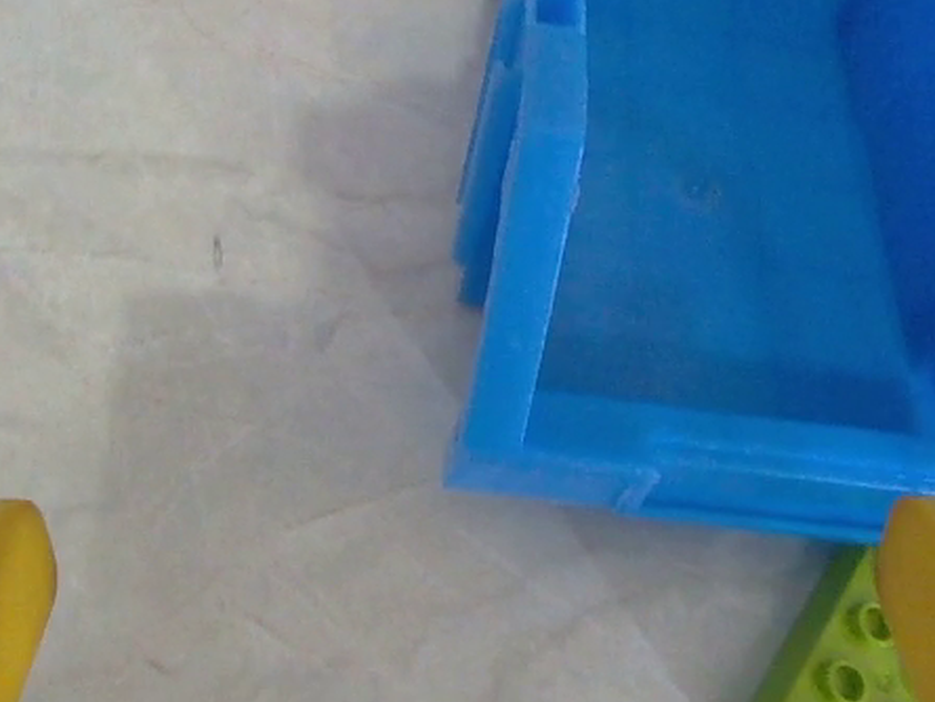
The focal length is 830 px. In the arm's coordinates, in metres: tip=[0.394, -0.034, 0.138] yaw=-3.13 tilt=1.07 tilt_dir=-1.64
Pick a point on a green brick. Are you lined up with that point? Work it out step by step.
Green brick: at (822, 684)
Going straight down, the gripper lands at: (386, 678)
Error right in the image ≈ 0.096 m
Error up in the image ≈ -0.002 m
Image right, in the arm's axes = (cos(yaw), sin(yaw)) = (cos(-3.13), sin(-3.13)) = (-1.000, -0.012)
Image up, in the arm's axes = (-sin(yaw), cos(yaw)) = (0.012, -1.000)
Move = error right × image right + error up × image up = 0.096 × (-1.000, -0.012) + (-0.002) × (0.012, -1.000) = (-0.096, 0.001) m
Target = tip + move = (0.394, -0.034) + (-0.096, 0.001) = (0.298, -0.033) m
Length of the move = √((-0.096)² + 0.001²) = 0.096 m
Lined up (within 0.02 m)? 0.096 ≥ 0.02, so no
